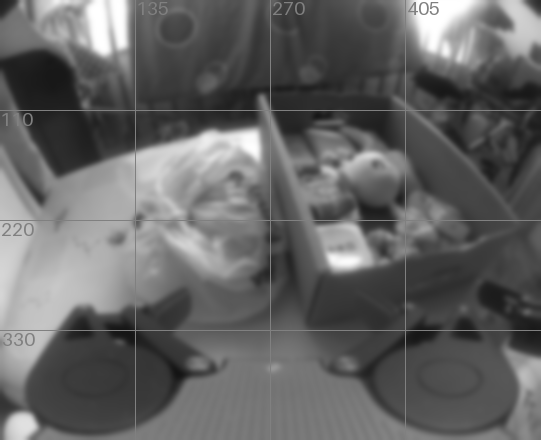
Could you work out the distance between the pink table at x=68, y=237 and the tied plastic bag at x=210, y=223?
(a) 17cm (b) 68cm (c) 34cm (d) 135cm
(c)
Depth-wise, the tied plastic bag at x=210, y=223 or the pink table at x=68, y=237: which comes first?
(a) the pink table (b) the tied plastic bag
(b)
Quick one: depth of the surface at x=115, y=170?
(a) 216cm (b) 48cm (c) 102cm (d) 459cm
(b)
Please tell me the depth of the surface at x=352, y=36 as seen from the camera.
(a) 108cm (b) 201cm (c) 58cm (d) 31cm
(a)
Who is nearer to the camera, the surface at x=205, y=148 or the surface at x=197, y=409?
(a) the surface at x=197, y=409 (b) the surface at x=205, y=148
(a)
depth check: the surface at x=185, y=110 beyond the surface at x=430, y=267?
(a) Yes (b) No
(a)
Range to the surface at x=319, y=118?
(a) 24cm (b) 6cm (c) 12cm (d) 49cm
(d)
